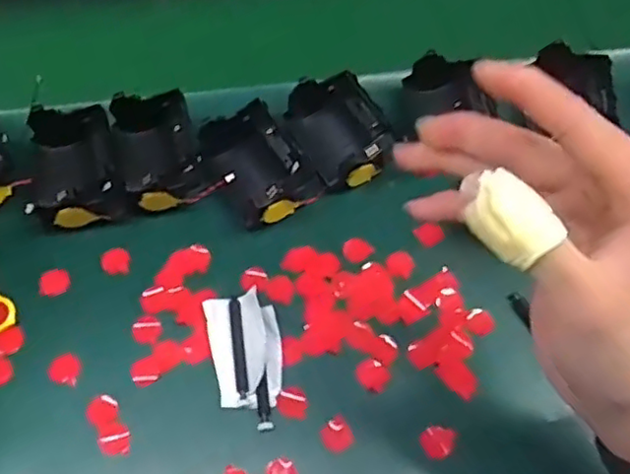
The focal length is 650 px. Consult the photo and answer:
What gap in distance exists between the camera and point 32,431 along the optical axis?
33.5cm

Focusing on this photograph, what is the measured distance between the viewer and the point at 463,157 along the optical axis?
0.980ft

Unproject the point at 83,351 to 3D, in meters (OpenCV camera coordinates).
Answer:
(-0.129, 0.063, 0.357)

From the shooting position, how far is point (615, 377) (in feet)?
0.82

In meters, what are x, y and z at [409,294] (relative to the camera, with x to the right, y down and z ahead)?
(0.055, 0.033, 0.384)

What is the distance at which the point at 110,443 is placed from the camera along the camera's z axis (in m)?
0.33

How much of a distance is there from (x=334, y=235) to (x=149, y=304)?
12.0 centimetres

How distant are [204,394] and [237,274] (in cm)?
7.3

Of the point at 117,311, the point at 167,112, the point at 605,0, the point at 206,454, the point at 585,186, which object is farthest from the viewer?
the point at 605,0

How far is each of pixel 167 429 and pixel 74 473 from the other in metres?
0.05

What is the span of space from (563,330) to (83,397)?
0.801 ft

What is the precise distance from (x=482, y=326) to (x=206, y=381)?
16.2 centimetres

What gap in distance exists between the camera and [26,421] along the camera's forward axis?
1.105 ft

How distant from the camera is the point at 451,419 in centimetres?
35.2

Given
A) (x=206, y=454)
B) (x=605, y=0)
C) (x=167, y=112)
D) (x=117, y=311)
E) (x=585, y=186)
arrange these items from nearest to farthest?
(x=585, y=186) < (x=206, y=454) < (x=117, y=311) < (x=167, y=112) < (x=605, y=0)

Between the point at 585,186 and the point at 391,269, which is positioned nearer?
the point at 585,186

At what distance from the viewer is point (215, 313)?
1.210 feet

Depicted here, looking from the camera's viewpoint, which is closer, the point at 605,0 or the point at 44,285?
the point at 44,285

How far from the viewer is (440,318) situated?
1.251 ft

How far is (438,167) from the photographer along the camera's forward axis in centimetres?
30.9

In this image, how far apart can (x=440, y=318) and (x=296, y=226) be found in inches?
4.08

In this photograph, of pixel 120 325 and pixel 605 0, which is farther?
pixel 605 0

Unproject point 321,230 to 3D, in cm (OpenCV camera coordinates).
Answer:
(0.4, -0.4, 40.7)
